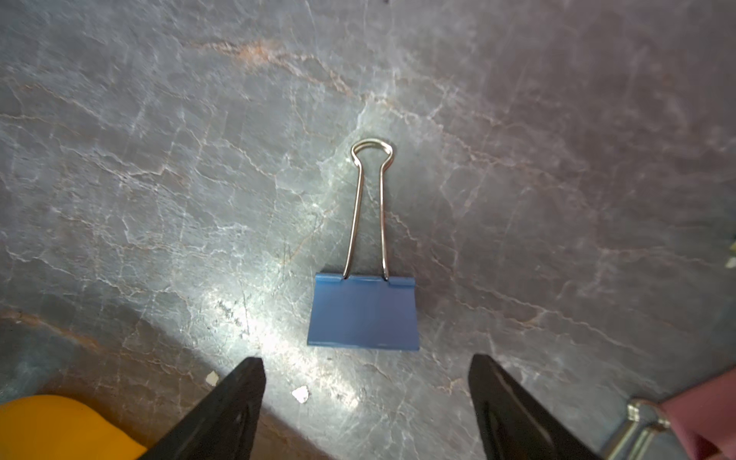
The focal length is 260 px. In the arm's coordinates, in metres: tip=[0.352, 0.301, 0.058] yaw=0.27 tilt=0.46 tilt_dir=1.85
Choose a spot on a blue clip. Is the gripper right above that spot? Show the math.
Blue clip: at (364, 309)
Going straight down, the gripper lands at: (365, 345)
Error right in the image ≈ -0.001 m
Error up in the image ≈ 0.013 m
Image right, in the arm's axes = (cos(yaw), sin(yaw)) = (cos(0.27), sin(0.27)) = (0.964, 0.267)
Image up, in the arm's axes = (-sin(yaw), cos(yaw)) = (-0.267, 0.964)
Move = error right × image right + error up × image up = -0.001 × (0.964, 0.267) + 0.013 × (-0.267, 0.964) = (-0.004, 0.012) m
New position = tip + move = (0.352, 0.301) + (-0.004, 0.012) = (0.348, 0.313) m
Distance to move = √((-0.004)² + 0.012²) = 0.013 m
Lined up (within 0.02 m)? 0.013 < 0.02, so yes
